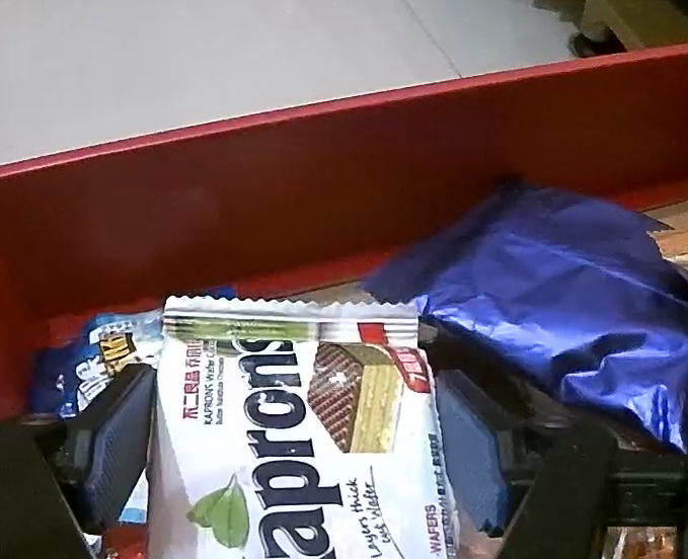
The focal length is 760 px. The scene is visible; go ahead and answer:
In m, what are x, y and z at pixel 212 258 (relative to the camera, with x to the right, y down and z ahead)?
(-0.042, -0.006, 0.240)

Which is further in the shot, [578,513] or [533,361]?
[533,361]

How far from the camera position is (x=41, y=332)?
9.29 inches

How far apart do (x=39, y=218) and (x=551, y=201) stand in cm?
15.6

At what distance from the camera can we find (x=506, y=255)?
0.688 feet

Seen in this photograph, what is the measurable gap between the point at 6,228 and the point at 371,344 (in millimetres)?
120

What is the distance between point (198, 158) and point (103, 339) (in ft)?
0.198

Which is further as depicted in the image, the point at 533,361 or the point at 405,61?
the point at 405,61

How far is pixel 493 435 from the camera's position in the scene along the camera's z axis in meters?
0.109

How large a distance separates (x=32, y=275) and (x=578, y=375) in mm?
163

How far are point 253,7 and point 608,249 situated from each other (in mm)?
804

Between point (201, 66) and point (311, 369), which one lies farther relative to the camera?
point (201, 66)

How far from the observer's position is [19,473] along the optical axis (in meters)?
0.087

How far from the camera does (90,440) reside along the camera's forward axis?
0.357 feet

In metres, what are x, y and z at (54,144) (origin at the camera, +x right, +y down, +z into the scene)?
(-0.303, -0.139, 0.747)

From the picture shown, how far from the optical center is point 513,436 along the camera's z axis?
0.353ft

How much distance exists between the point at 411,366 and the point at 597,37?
0.739 meters

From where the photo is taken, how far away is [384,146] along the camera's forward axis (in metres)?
0.224

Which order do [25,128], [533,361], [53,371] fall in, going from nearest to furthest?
[533,361]
[53,371]
[25,128]

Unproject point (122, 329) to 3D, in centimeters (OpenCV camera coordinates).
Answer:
(-6.5, 1.6, 21.9)

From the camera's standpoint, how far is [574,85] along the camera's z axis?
0.226m

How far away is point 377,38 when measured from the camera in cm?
85.8

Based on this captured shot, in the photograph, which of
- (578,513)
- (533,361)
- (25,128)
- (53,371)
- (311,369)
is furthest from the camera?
(25,128)
